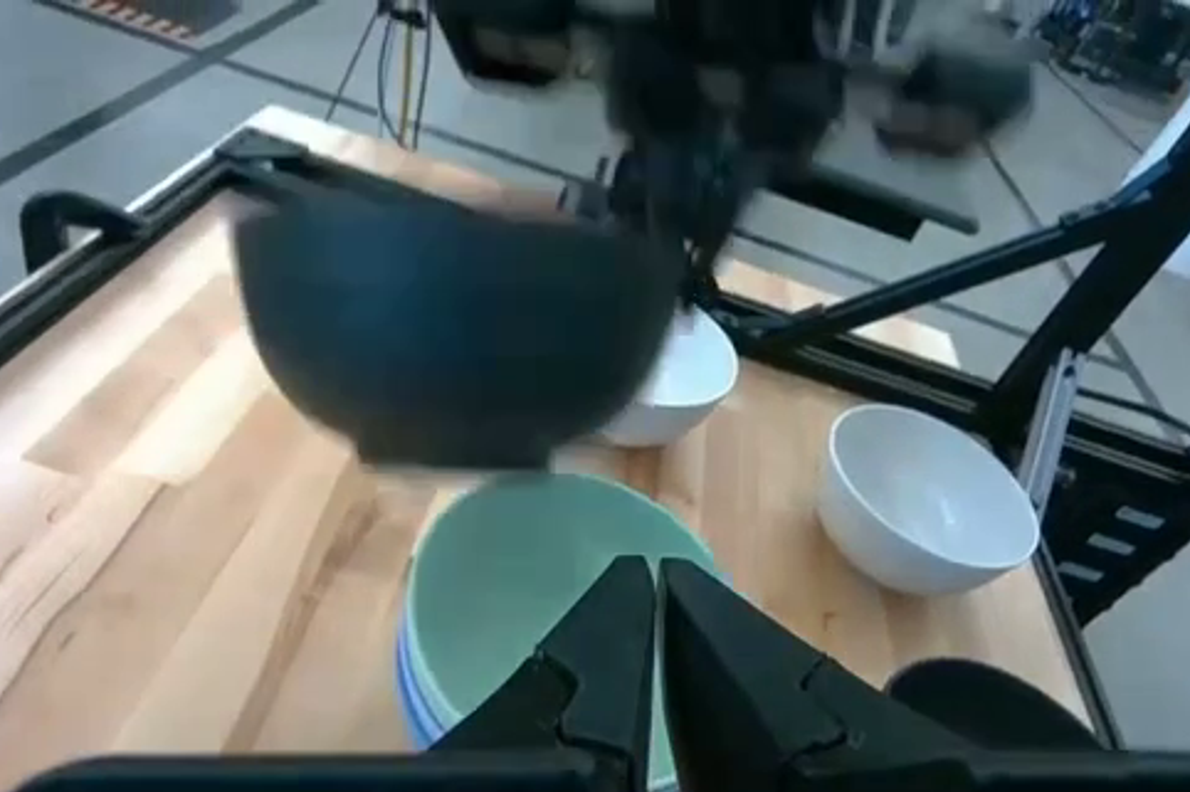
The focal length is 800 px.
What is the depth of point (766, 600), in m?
0.517
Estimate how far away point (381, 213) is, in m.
0.206
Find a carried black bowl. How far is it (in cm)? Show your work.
Pixel: (453, 312)
Endpoints: (439, 466), (460, 203)
Span in pixels = sqrt((460 - 439)^2 + (466 - 203)^2) = 264 px
True span: about 7.5 cm
Distance = focal length * true span / span in pixels = 800 * 7.5 / 264 = 22.7 cm
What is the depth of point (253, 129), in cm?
74.6
